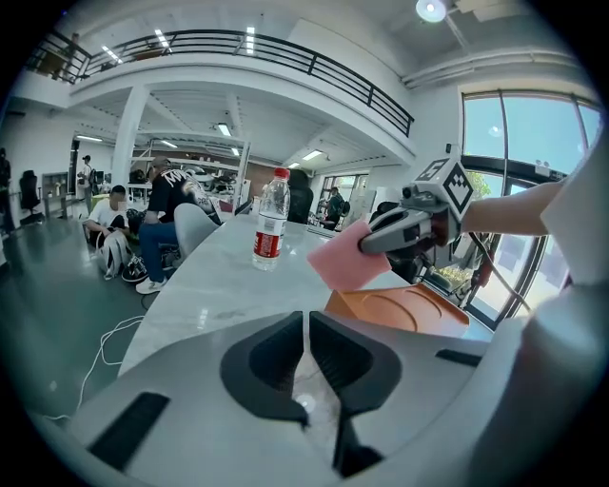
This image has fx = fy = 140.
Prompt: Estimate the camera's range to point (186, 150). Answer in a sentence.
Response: Point (186, 150) sits about 353 cm away.

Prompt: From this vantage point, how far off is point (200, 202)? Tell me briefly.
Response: Somewhere near 88 cm.

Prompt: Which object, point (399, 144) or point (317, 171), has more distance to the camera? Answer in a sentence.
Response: That would be point (317, 171).

